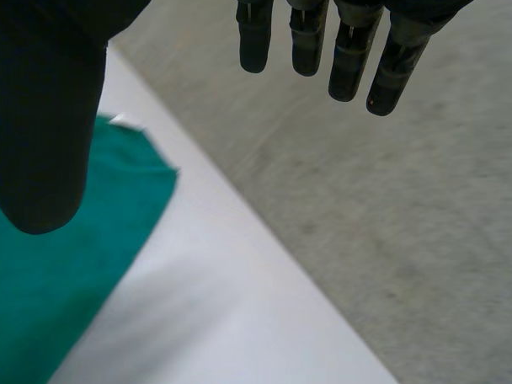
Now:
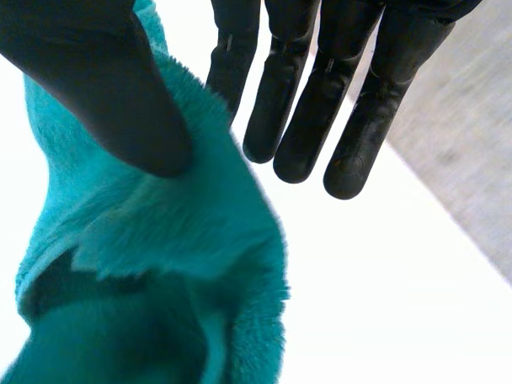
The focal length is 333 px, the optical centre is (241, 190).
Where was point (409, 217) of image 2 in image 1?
[283, 280]
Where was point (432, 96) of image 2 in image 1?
[296, 168]
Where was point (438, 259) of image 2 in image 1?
[309, 319]
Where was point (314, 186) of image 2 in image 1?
[188, 258]
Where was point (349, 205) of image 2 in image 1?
[223, 275]
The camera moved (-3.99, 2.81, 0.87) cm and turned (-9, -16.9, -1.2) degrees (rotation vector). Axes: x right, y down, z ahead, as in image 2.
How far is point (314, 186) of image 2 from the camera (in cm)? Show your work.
In image 1: (188, 258)
Lens distortion: small
Corrected for the turn = (188, 258) rotated by (9, 16.9, 1.2) degrees = (286, 204)
Disparity in x = 286 - 314 = -28 px
Pixels from centre = 286 - 241 = 45 px
Depth = (focal length * move right - pixels from centre * move ahead) / disparity = (333 * (-3.99) - 45 * 0.87) / (-28) = (-1328.67 - 39.15) / (-28) = -1367.82 / (-28) = 48.9 cm
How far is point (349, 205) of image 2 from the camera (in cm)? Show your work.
In image 1: (223, 275)
Lens distortion: small
Corrected for the turn = (223, 275) rotated by (9, 16.9, 1.2) degrees = (321, 223)
Disparity in x = 321 - 349 = -28 px
Pixels from centre = 321 - 241 = 80 px
Depth = (focal length * move right - pixels from centre * move ahead) / disparity = (333 * (-3.99) - 80 * 0.87) / (-28) = (-1328.67 - 69.6) / (-28) = -1398.27 / (-28) = 49.9 cm
